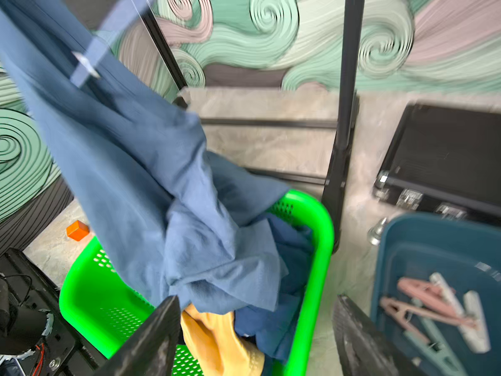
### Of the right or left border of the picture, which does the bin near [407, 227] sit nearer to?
Right.

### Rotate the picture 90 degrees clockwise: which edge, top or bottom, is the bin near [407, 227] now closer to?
Bottom.

